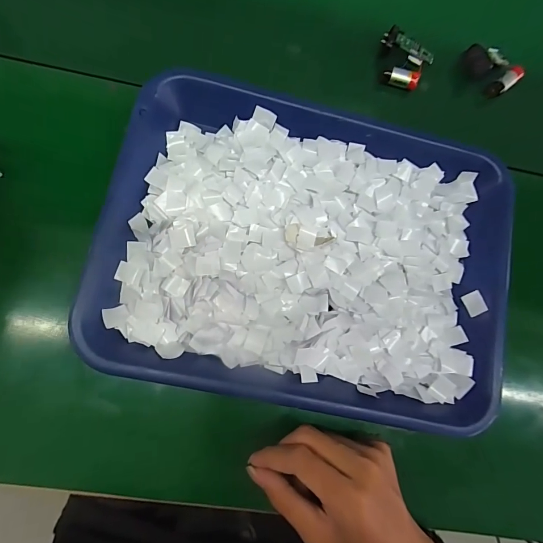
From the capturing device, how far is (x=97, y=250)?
0.26 m

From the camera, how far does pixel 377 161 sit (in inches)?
12.54

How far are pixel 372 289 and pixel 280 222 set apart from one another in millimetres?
100

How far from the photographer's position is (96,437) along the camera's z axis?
0.37 meters

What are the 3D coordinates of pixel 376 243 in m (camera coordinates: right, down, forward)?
(0.094, -0.025, 0.307)

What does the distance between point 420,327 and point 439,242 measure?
8.0 centimetres

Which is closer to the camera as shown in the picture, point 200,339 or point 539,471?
point 200,339

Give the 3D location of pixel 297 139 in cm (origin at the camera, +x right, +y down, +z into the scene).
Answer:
(2.3, -12.0, 31.1)

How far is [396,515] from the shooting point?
9.43 inches

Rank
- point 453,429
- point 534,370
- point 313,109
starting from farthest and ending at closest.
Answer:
point 534,370 > point 313,109 > point 453,429

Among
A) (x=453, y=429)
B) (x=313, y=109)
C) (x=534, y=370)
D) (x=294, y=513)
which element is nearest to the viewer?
(x=294, y=513)

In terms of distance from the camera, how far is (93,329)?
9.76 inches

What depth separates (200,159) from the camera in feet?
0.98

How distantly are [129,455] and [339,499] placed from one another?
26.6cm

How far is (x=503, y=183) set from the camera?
0.31 m

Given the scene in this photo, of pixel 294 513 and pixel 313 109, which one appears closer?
pixel 294 513

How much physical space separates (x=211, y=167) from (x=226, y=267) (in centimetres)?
8.9

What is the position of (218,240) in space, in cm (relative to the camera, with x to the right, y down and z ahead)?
(-4.4, -2.6, 28.5)

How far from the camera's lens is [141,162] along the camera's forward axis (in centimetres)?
28.1

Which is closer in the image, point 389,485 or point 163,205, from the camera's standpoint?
point 389,485

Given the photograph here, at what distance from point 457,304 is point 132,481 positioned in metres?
0.38

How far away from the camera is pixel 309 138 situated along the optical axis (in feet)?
1.02

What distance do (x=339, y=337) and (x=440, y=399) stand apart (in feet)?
0.32
